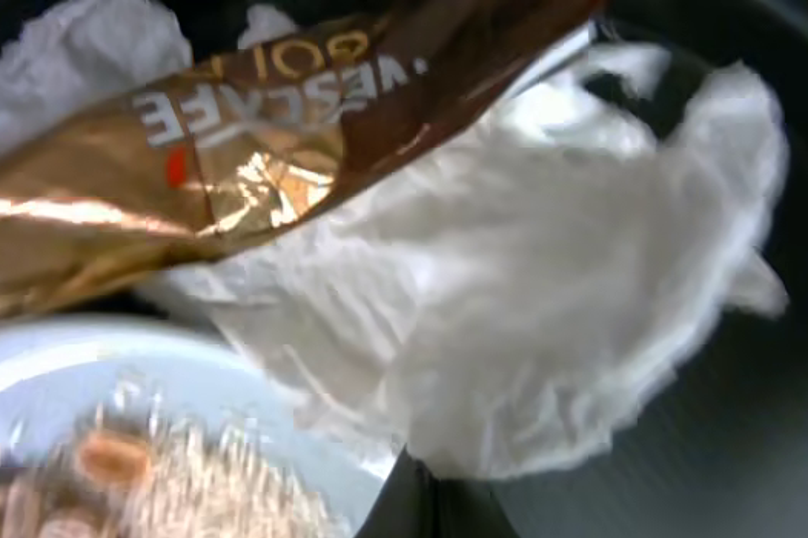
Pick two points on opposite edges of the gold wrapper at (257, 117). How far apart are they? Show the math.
Physical size ≈ 4.4 cm
Endpoints: (233, 52), (298, 225)
Size in the image = √((298 - 233)² + (225 - 52)²) = 185 px
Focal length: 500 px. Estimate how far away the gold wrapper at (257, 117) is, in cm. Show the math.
Distance from the camera = focal length × physical size / size in the image = 500 × 4.4 / 185 = 11.9 cm
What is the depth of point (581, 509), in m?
0.155
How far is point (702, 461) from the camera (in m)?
0.154
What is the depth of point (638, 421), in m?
0.150
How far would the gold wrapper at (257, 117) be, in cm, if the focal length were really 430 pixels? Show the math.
Distance from the camera = focal length × physical size / size in the image = 430 × 4.4 / 185 = 10.2 cm
